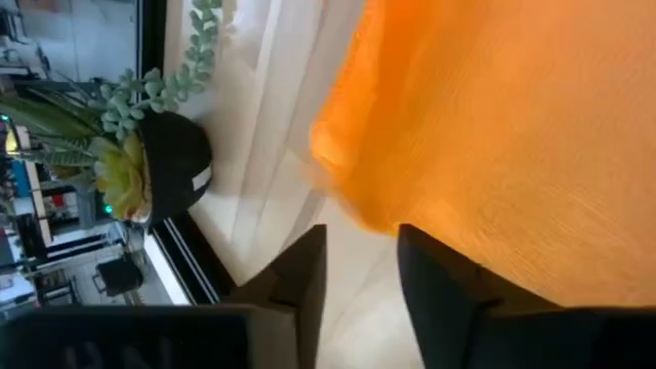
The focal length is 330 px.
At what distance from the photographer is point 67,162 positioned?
0.257 meters

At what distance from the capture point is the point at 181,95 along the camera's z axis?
264mm

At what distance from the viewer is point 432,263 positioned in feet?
0.253

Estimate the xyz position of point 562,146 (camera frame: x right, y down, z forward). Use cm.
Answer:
(7.7, -1.4, 10.9)

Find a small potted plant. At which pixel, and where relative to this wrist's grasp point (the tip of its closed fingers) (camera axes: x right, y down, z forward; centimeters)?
(144, 163), offset (-14.5, -3.7, 12.9)

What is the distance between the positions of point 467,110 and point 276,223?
158 millimetres

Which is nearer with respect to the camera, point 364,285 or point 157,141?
point 364,285

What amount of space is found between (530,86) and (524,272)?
6.9 centimetres

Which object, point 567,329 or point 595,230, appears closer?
point 567,329

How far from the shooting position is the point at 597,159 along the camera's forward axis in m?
0.104

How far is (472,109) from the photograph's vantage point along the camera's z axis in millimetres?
124

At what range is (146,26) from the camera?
11.62 inches

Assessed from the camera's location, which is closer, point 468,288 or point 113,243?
point 468,288

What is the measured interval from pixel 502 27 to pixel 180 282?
14.22 inches

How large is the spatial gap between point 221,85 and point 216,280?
7.16 inches

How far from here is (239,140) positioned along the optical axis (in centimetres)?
25.3

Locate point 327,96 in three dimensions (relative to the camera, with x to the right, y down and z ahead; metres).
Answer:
(-0.002, -0.049, 0.179)

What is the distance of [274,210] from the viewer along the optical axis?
239mm
